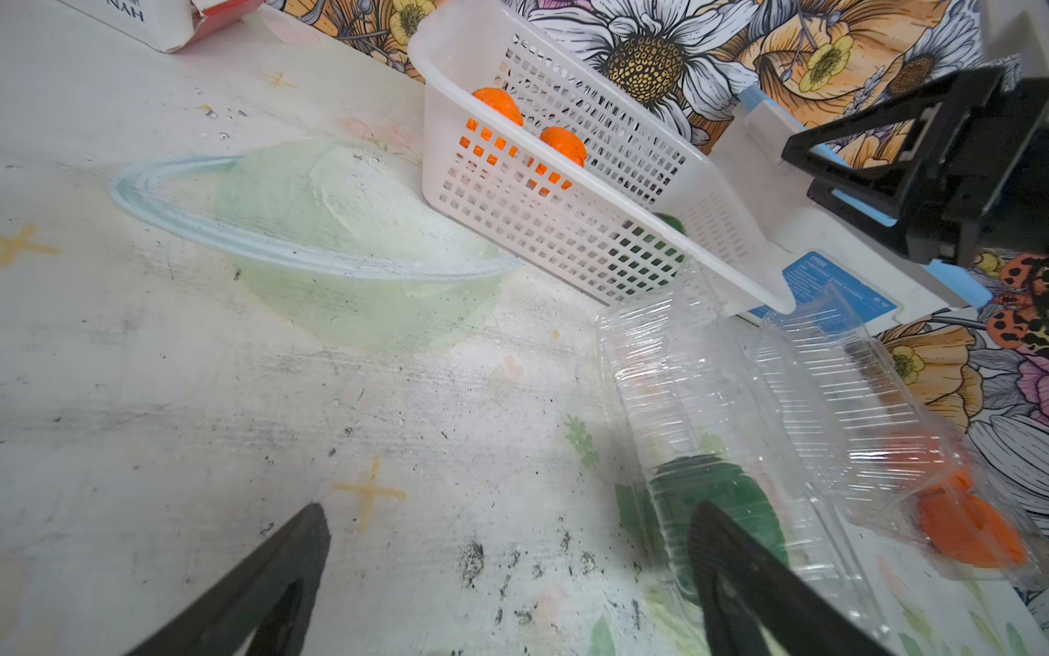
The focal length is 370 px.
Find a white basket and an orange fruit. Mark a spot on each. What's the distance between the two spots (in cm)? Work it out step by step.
White basket: pixel (588, 230), depth: about 27.8 cm
Orange fruit: pixel (573, 144), depth: about 37.4 cm
Gap in the image plane: about 10.3 cm
Depth gap = 37.4 - 27.8 = 9.6 cm
Straight-line distance = sqrt(gap in the image plane^2 + depth gap^2) = sqrt(10.3^2 + 9.6^2) = 14.1 cm
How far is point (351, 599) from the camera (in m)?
0.149
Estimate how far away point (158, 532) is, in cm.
13.4
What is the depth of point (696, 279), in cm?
27.5
